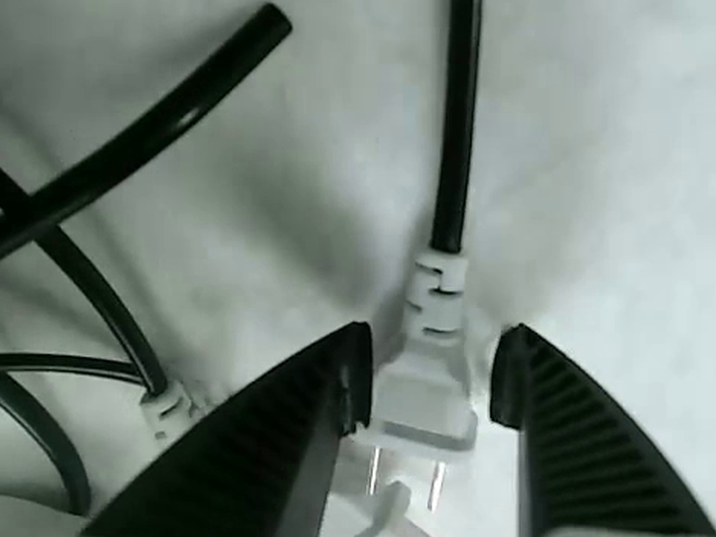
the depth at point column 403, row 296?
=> 125 mm
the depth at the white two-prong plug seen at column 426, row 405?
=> 129 mm
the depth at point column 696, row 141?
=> 103 mm
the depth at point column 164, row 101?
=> 100 mm
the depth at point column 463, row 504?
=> 150 mm
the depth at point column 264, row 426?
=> 103 mm
